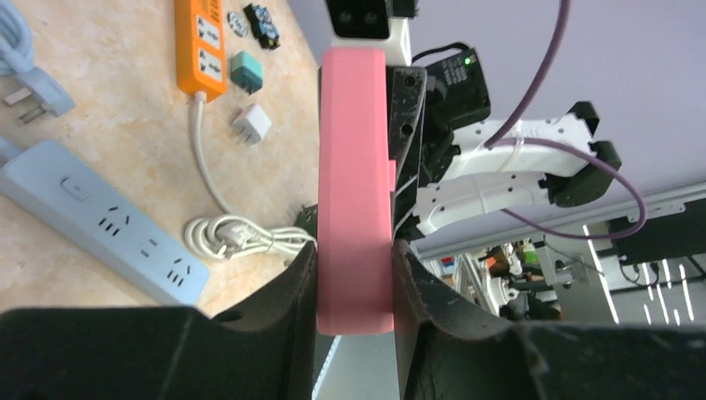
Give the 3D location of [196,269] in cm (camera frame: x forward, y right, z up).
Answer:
(34.1, -15.5, -6.6)

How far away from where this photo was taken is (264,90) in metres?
0.578

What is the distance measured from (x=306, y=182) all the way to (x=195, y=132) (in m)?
0.224

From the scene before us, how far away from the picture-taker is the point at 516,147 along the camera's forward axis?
1.351 feet

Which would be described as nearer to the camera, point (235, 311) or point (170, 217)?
point (235, 311)

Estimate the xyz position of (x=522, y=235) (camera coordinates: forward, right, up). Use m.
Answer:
(0.887, 0.405, -0.087)

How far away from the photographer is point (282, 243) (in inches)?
18.49

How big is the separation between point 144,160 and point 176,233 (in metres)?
0.080

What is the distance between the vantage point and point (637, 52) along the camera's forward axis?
647 mm

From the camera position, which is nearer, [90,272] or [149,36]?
[90,272]

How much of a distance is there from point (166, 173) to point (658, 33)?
0.813 meters

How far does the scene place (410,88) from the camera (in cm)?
24.5

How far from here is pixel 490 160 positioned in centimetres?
41.8

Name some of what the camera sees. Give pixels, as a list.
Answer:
- coiled white cord [237, 237]

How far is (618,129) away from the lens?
71.9 centimetres

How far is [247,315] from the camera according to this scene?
75mm

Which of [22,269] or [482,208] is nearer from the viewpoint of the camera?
[22,269]

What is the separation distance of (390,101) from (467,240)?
78.8 centimetres
